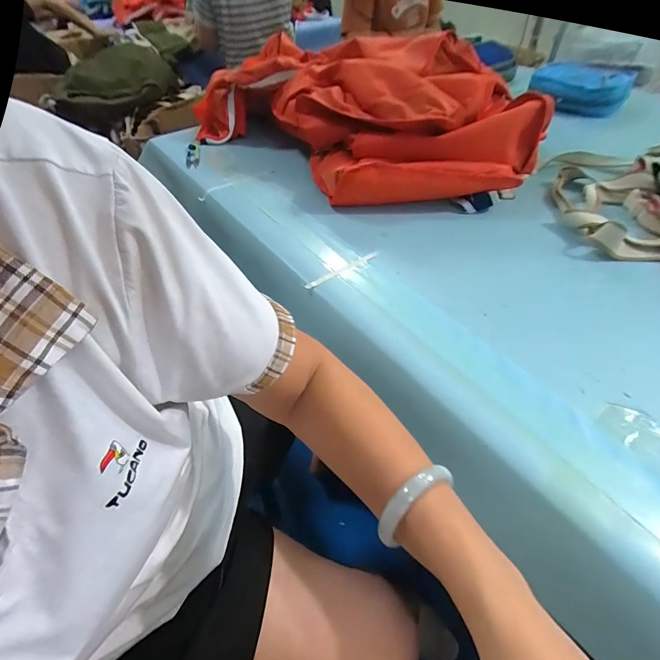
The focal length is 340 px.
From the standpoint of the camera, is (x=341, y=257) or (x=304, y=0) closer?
(x=341, y=257)

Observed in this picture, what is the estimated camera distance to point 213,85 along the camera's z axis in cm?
70.8

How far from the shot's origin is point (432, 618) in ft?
2.473

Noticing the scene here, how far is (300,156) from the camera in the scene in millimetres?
726

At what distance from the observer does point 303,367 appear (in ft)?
0.931

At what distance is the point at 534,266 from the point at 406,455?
371mm

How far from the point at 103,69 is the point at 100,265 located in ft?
4.466

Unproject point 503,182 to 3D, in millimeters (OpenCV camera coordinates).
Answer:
(273, -231, 538)

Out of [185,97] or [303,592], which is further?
[185,97]

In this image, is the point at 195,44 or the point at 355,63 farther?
the point at 195,44

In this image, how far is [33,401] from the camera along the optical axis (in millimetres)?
156

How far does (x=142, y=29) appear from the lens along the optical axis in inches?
48.10

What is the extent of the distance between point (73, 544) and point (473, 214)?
24.84 inches

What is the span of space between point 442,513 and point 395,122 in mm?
537

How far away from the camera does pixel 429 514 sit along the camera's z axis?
21.2 centimetres

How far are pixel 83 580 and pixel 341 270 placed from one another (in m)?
0.422

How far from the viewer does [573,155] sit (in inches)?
25.01

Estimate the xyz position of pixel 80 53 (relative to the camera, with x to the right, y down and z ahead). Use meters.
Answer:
(-1.050, -1.166, 1.439)

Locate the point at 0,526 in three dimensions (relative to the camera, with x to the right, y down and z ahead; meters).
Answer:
(-0.143, 0.085, 0.148)

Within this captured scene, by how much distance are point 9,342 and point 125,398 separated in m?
0.063

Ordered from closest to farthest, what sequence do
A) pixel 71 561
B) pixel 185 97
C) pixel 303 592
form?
pixel 71 561, pixel 303 592, pixel 185 97

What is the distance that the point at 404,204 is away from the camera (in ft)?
2.017

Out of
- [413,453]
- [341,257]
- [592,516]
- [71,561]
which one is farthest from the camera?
[341,257]
